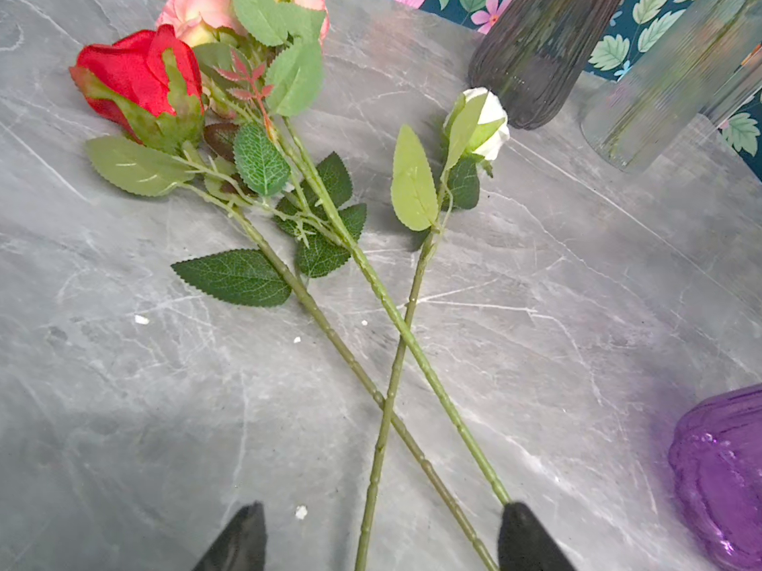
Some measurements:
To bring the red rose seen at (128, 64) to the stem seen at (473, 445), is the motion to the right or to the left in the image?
right
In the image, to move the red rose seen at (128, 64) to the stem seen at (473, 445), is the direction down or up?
down
